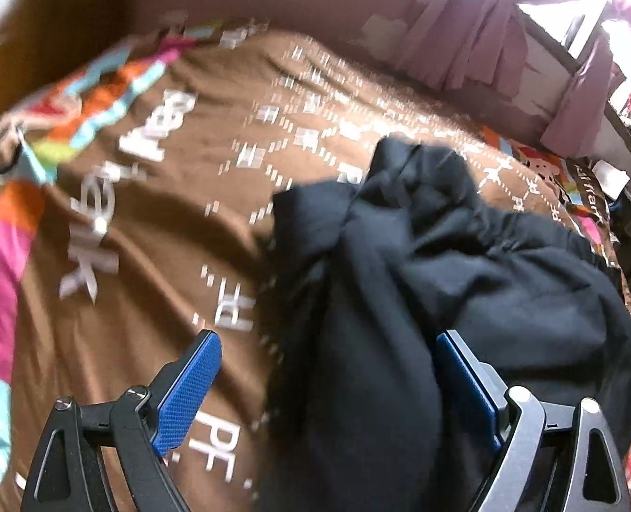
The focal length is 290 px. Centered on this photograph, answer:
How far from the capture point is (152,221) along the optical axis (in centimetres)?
22.8

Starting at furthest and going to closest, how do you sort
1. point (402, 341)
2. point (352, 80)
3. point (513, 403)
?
1. point (352, 80)
2. point (402, 341)
3. point (513, 403)

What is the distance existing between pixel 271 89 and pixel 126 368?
18.85 inches

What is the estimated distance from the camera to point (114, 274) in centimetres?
19.9

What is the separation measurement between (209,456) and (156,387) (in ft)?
0.300

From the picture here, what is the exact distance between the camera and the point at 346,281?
0.140 metres

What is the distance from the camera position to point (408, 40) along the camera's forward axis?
26.79 inches

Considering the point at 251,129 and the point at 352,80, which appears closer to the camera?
the point at 251,129

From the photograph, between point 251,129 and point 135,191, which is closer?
point 135,191

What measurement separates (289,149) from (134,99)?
30.0 centimetres

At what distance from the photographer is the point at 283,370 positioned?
0.534 feet

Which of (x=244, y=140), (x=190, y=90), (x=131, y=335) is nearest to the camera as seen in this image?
(x=131, y=335)

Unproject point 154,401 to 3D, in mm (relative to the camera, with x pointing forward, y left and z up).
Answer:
(67, 48, -42)

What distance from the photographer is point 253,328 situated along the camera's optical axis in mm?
188

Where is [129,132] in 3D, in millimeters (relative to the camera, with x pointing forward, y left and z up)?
(307, 257, 166)

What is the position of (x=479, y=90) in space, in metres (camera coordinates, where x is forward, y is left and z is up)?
(0.770, -0.573, 0.586)

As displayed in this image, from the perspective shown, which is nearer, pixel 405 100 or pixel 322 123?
pixel 322 123

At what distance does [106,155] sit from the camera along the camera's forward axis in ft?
0.884

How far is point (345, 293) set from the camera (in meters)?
0.138

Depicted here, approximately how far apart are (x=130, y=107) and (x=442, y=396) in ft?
1.675

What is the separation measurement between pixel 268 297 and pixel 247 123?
25.5 cm

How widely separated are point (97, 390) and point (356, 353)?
19.2 cm

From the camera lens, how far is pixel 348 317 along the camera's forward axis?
13.0cm
